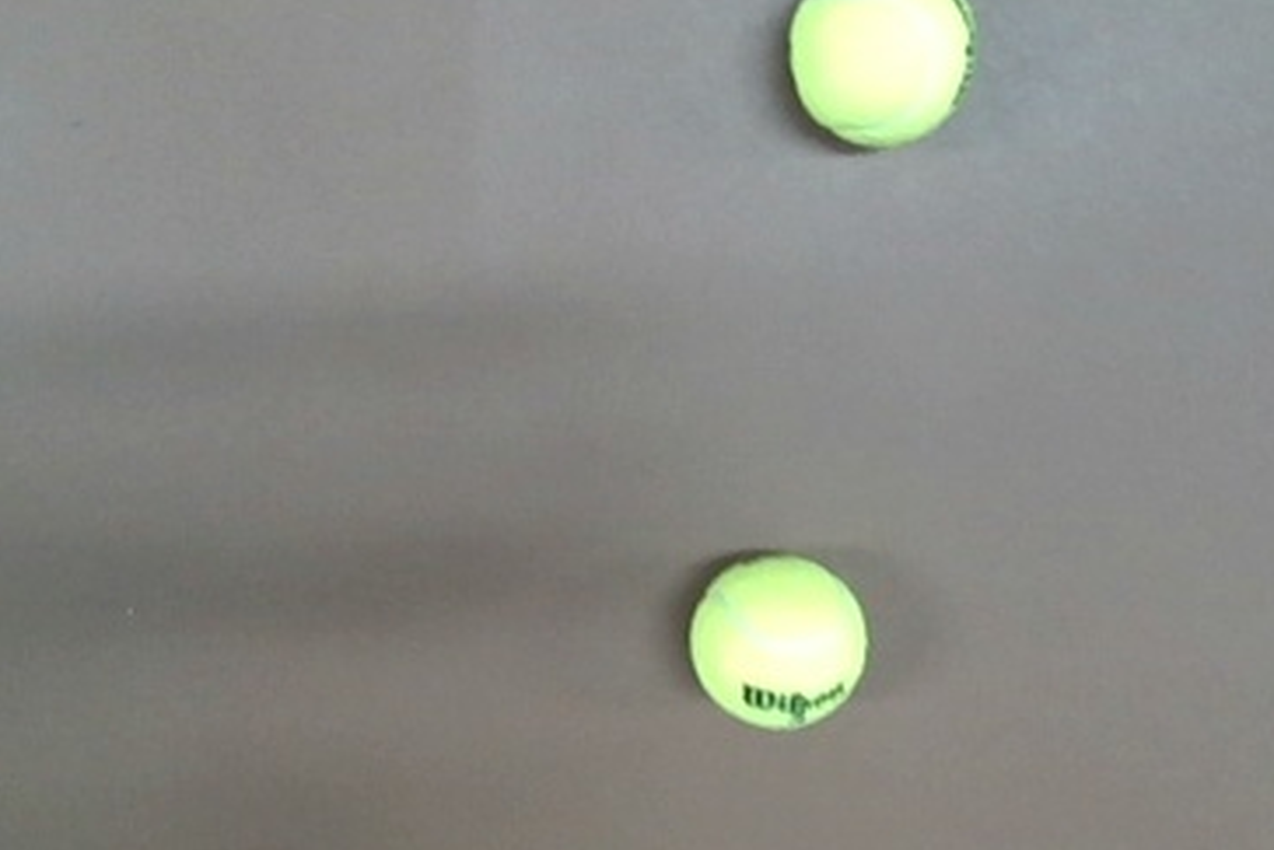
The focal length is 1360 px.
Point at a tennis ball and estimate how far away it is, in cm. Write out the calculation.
Location: (883, 26)
Edges: (792, 48), (971, 48)
Size in pixels = 971 - 792 = 179 px
Real size ≈ 6.2 cm
Distance from the camera = focal length · real size / size in pixels = 1360 · 6.2 / 179 = 47.1 cm
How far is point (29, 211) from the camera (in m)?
0.537
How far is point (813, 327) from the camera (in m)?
0.545
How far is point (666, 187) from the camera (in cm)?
53.5
